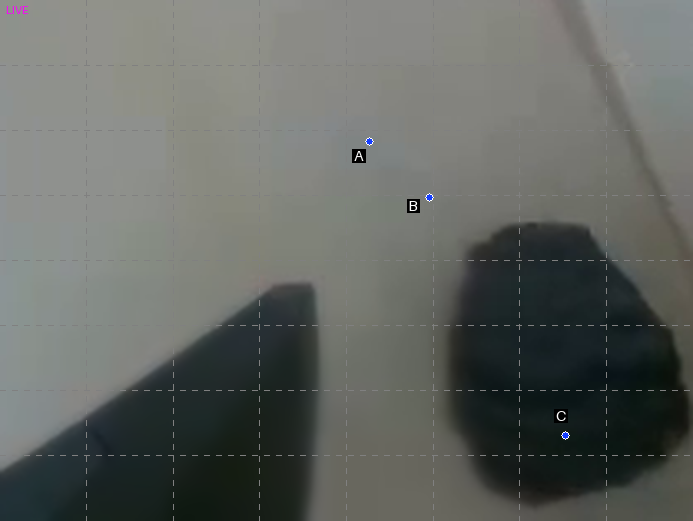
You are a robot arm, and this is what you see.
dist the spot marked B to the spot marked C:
1 inch
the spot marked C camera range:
5 inches
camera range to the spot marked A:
5 inches
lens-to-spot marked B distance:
5 inches
